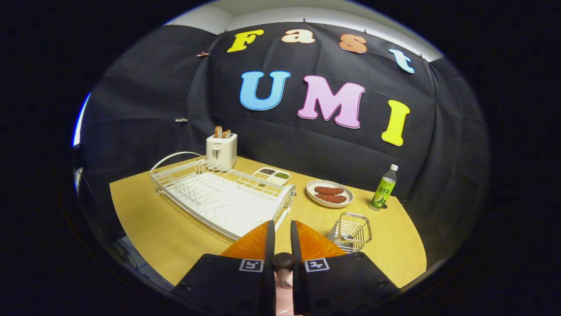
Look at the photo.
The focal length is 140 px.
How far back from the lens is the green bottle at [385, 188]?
About 425mm
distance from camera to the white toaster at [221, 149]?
About 558mm
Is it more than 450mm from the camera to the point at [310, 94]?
Yes
